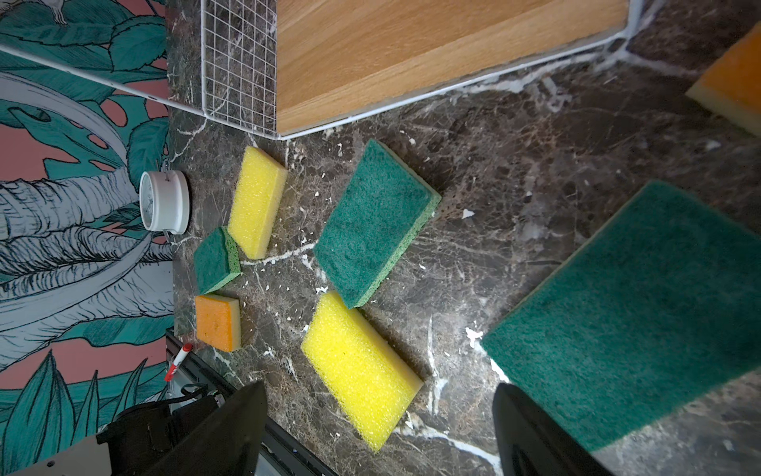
Operator: To bring the dark green sponge at (638, 328) to the small green sponge at (387, 205), should the robot move it toward the left or the right side of the image?
1. left
2. right
Robot: 1
Operator: Tell me whether the small orange sponge at (218, 309) has to head closer to the camera or farther from the camera to reach the dark green sponge at (638, 328).
1. farther
2. closer
Robot: 2
Operator: Toward the small orange sponge at (218, 309), how far does the yellow sponge at (371, 380) need to go in each camera direction: left/right, up/down, forward/back?
1. 9 inches left, 1 inch up, 7 inches forward
2. 9 inches right, 1 inch up, 7 inches forward
Robot: 1
Operator: Assuming the small green sponge at (387, 205) stays put, should the yellow sponge at (371, 380) be carried down or up in the picture to reach it?
1. up
2. down
Robot: 1
Operator: Which way in the image, up or down, should the robot move the small green sponge at (387, 205) to put it at the dark green sponge at (638, 328)?
1. down
2. up
Robot: 1
Operator: Does the small green sponge at (387, 205) lie farther from the camera than the small orange sponge at (218, 309), or closer to it?
1. closer
2. farther
Robot: 1
